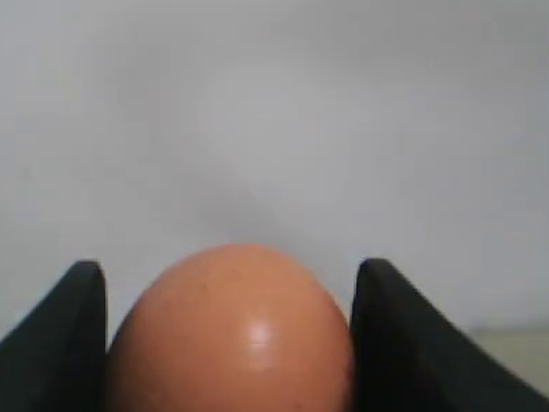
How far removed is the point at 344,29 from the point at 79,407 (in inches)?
11.17

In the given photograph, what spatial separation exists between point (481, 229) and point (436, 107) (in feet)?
0.36

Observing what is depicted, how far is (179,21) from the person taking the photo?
0.39 m

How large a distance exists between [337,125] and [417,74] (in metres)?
0.07

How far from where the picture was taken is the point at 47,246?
2.323 ft

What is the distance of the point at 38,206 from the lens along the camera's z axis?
25.44 inches

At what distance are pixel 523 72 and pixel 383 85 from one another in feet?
0.23

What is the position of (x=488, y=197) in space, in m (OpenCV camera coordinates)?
(0.128, -0.006, 0.422)

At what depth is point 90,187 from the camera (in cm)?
58.7

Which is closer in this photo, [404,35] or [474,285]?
[404,35]

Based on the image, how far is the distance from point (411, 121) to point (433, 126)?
0.01m

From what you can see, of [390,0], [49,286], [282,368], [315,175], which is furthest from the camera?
[49,286]

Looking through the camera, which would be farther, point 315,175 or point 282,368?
point 315,175

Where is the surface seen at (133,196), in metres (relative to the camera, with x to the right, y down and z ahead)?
(-0.118, -0.008, 0.572)

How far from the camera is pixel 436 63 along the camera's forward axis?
34.9cm

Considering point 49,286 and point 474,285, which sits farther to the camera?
point 49,286

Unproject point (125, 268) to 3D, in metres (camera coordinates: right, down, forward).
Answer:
(-0.149, 0.062, 0.688)

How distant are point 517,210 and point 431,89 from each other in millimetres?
105

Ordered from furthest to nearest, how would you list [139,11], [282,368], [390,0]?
[139,11] > [390,0] > [282,368]

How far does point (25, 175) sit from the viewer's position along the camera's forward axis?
60.9 centimetres

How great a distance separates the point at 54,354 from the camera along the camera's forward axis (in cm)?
8.9

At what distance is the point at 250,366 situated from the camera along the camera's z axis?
3.50 inches

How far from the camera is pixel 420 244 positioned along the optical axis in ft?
1.59
